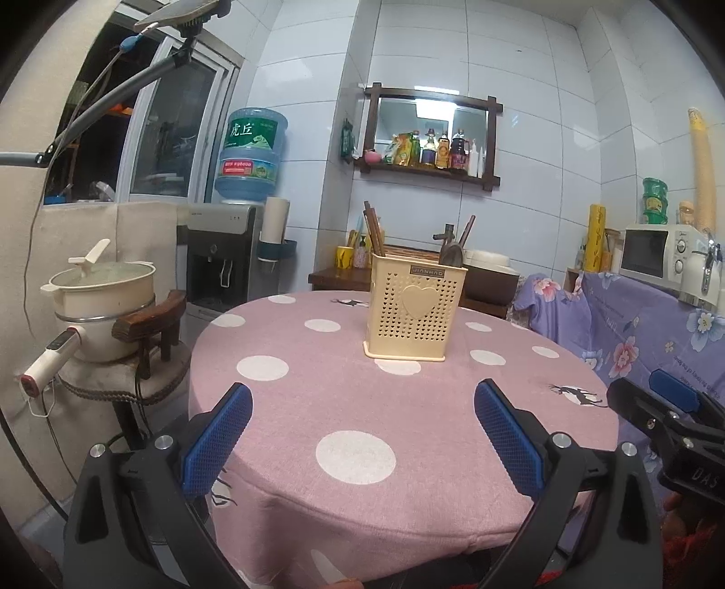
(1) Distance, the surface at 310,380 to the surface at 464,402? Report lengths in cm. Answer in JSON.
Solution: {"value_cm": 19.7}
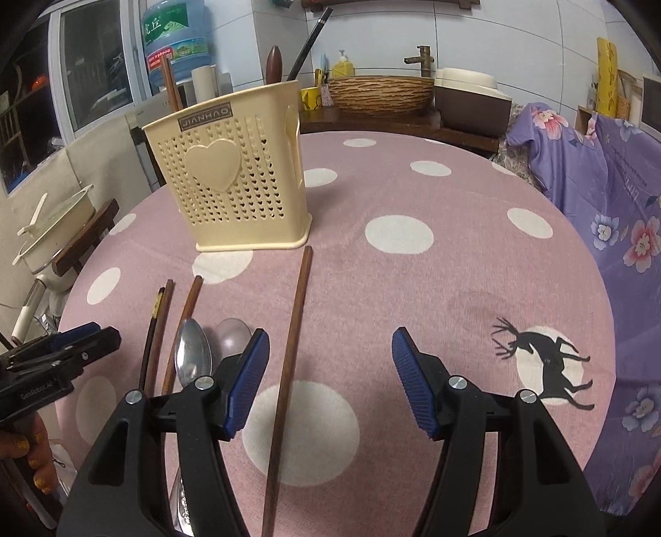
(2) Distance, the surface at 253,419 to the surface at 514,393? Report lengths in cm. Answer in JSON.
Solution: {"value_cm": 17.1}
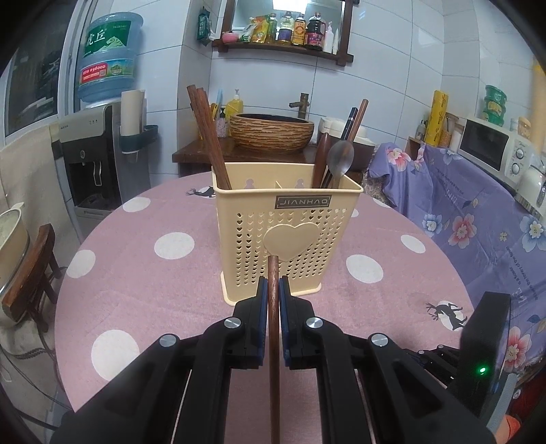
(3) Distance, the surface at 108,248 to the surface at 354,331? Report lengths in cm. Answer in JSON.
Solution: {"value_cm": 40.6}
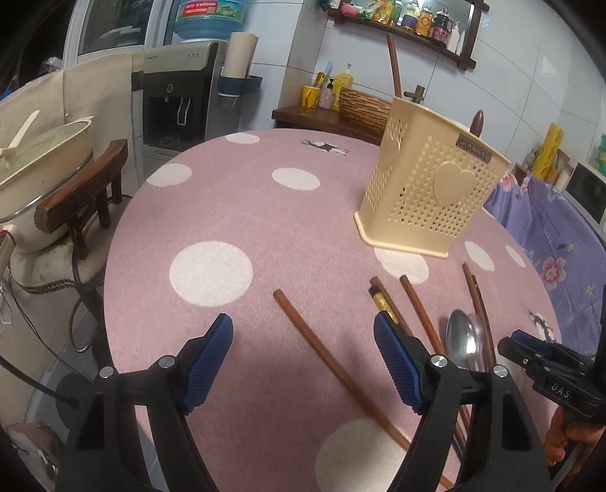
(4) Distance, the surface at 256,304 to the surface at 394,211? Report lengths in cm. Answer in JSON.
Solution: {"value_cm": 15.9}
